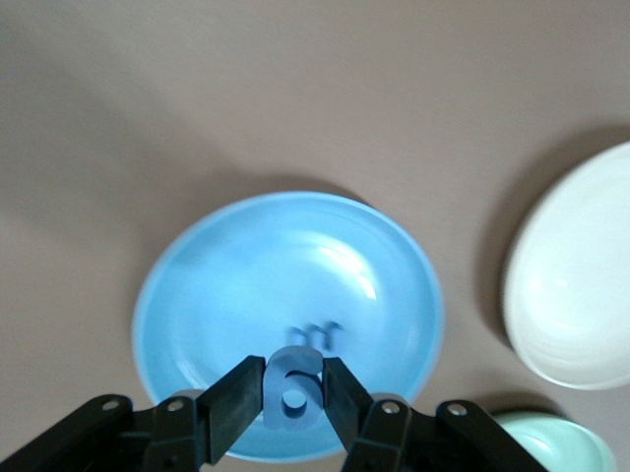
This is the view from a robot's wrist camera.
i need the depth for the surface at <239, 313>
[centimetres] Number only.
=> 25.6
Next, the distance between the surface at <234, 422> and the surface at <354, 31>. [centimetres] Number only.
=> 21.3
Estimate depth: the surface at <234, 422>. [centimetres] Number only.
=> 11.4
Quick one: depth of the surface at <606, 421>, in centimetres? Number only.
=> 35.9
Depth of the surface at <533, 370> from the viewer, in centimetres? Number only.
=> 29.3
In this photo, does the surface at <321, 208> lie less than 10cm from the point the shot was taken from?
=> No
